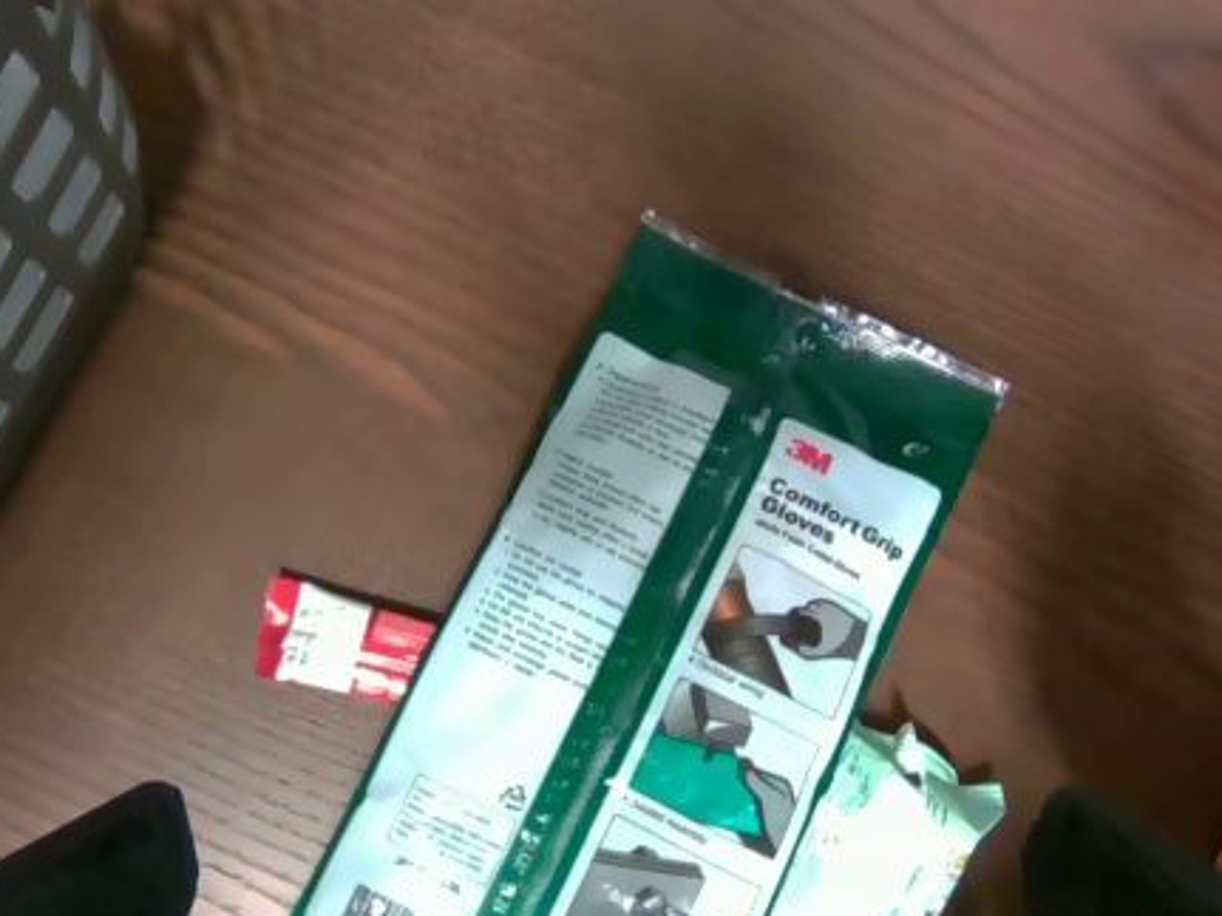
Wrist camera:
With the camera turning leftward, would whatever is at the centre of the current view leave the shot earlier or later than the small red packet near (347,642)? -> earlier
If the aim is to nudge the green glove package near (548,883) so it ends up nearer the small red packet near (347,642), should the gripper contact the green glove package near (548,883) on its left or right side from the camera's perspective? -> right
